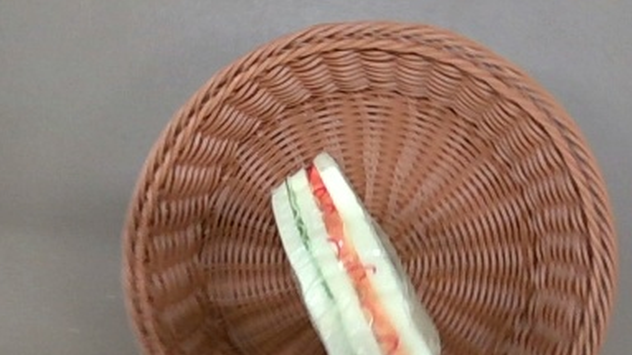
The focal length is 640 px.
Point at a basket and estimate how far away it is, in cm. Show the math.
Position in the image: (472, 169)
Opposite edges: (126, 260), (614, 260)
Apparent size = 614 - 126 = 488 px
Actual size ~ 28.9 cm
Depth = focal length * actual size / apparent size = 640 * 28.9 / 488 = 37.9 cm
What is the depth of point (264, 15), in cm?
41.0
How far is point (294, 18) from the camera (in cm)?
41.0
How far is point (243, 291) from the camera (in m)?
0.428
